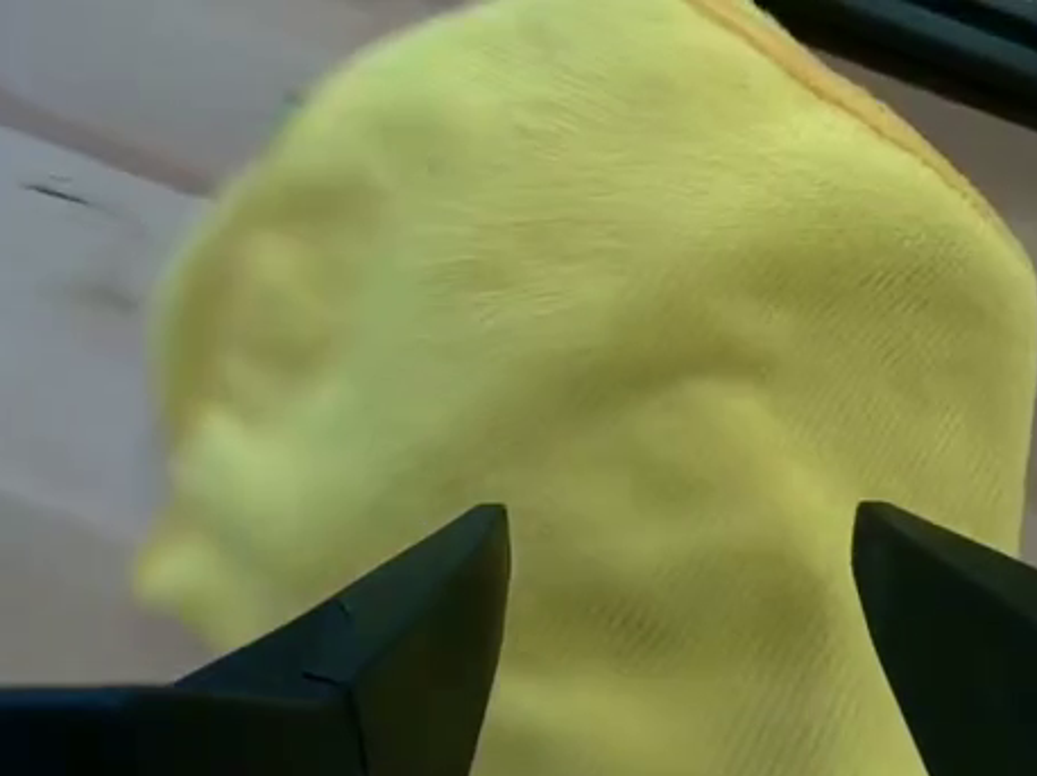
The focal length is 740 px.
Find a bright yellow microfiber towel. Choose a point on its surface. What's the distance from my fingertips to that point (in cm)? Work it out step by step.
Where the fingertips would meet: pixel (695, 533), depth ≈ 10.9 cm
Bright yellow microfiber towel: pixel (596, 283), depth ≈ 11.3 cm
Forward = object depth − fingertip depth = 11.3 − 10.9 = 0.4 cm
Right of the fingertips ≈ -1.5 cm
Down from the fingertips ≈ -3.8 cm
Total distance = √(forward² + right² + down²) = √(0.4² + (-1.5)² + (-3.8)²) = 4.1 cm
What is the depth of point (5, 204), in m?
0.192
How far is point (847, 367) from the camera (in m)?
0.122
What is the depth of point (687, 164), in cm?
11.4
